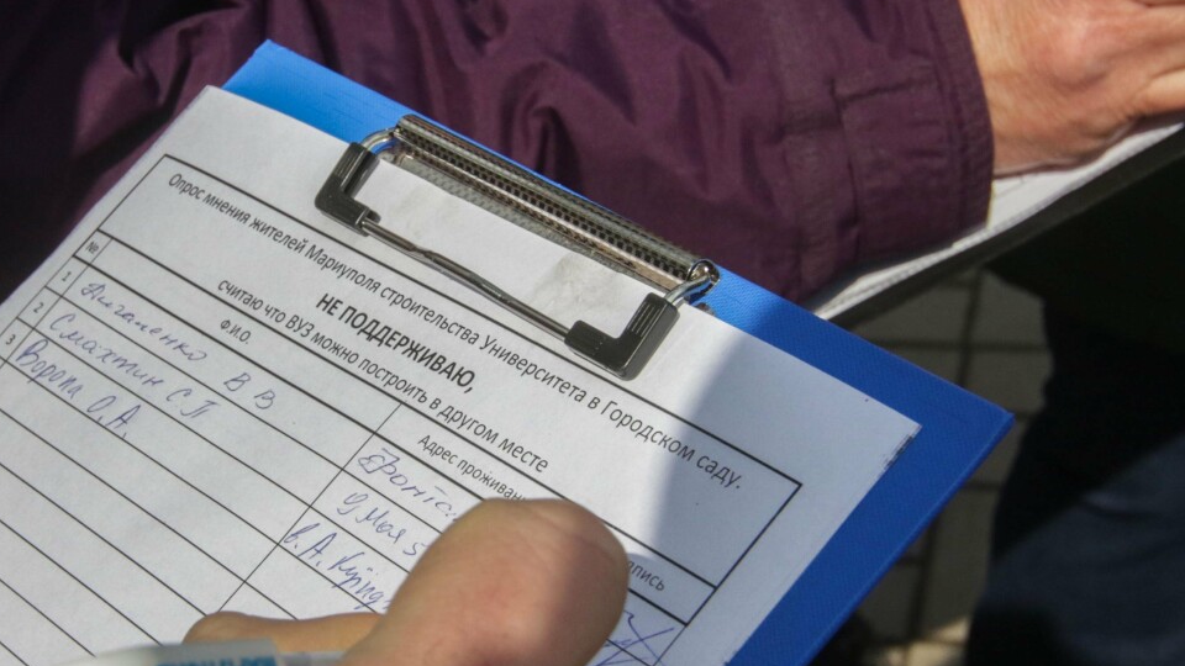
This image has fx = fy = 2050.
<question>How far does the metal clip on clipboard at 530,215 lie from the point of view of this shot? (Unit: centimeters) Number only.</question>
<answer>56.7</answer>
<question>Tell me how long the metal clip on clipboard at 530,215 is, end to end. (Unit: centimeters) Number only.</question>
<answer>10.1</answer>
